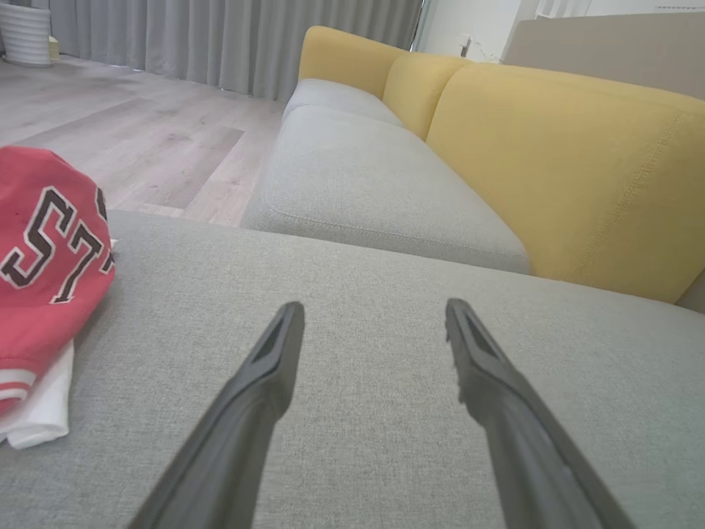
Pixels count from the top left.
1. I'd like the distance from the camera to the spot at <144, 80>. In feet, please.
The photo places the spot at <144, 80> at a depth of 9.7 feet.
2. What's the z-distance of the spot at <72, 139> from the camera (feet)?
From the viewpoint of this photo, the spot at <72, 139> is 5.1 feet away.
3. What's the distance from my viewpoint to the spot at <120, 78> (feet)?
The spot at <120, 78> is at a depth of 9.1 feet.
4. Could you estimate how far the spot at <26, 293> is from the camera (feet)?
The spot at <26, 293> is at a depth of 0.8 feet.
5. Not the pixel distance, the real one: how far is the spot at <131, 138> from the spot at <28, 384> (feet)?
Taking depth into account, the spot at <131, 138> and the spot at <28, 384> are 6.2 feet apart.
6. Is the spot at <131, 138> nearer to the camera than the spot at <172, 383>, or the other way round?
Weighing the spot at <172, 383> against the spot at <131, 138> for camera distance, the nearer is the spot at <172, 383>.
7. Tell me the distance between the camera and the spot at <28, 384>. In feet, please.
Looking through the camera, the spot at <28, 384> is about 0.6 feet away.
